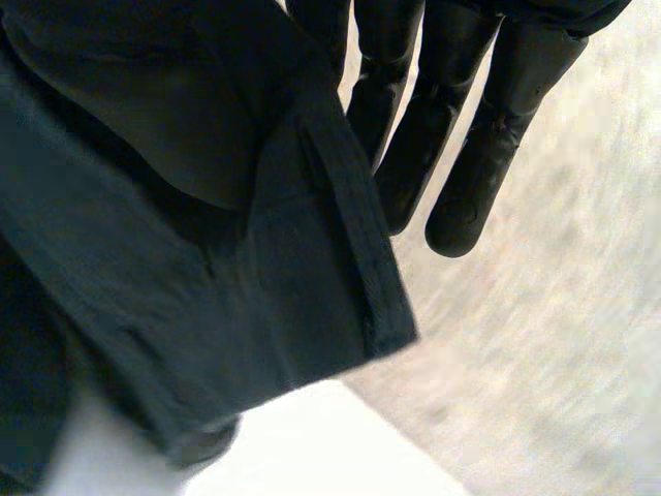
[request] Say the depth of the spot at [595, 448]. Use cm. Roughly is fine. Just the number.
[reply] 54
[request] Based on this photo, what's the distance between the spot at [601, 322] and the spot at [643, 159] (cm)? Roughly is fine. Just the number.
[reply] 23
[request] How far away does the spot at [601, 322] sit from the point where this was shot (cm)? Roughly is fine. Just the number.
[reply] 55
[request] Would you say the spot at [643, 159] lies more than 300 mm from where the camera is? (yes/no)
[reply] yes
